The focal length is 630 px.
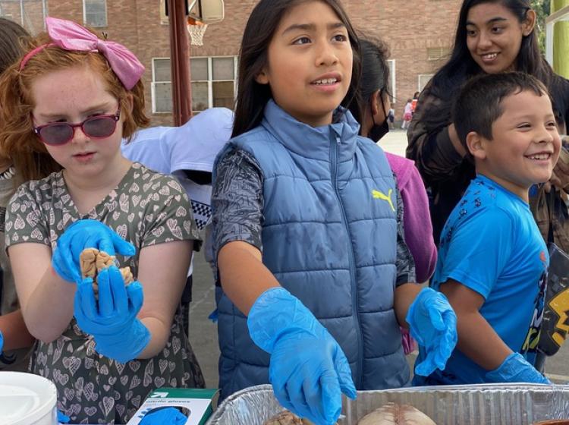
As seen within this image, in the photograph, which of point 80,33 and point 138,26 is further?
point 138,26

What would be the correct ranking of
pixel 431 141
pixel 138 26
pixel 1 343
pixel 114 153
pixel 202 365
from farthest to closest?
1. pixel 138 26
2. pixel 202 365
3. pixel 431 141
4. pixel 114 153
5. pixel 1 343

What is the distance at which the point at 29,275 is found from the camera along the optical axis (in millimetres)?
1217

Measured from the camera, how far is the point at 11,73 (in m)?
1.28

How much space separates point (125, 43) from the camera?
17.9 metres

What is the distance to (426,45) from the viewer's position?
719 inches

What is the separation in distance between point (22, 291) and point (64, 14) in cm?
1803

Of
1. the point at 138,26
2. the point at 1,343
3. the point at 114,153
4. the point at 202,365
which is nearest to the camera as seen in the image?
the point at 1,343

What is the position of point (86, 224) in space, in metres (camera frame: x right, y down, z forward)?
(-0.31, 0.02, 0.99)

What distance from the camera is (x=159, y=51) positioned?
697 inches

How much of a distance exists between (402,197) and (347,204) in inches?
9.8

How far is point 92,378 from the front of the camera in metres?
1.26

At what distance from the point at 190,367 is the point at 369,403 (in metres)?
0.45

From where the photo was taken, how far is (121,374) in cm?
126

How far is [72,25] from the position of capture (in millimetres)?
1312

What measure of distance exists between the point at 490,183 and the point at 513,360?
42cm

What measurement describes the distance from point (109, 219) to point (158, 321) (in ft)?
0.79

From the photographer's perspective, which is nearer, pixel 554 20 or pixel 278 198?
pixel 278 198

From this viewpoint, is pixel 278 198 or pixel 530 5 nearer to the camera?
pixel 278 198

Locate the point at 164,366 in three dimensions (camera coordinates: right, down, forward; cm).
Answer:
(-25, 32, 130)

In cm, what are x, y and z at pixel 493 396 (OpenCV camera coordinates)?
(36, 31, 108)

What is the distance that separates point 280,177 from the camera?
1229 mm

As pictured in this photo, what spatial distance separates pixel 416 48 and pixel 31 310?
1838 centimetres
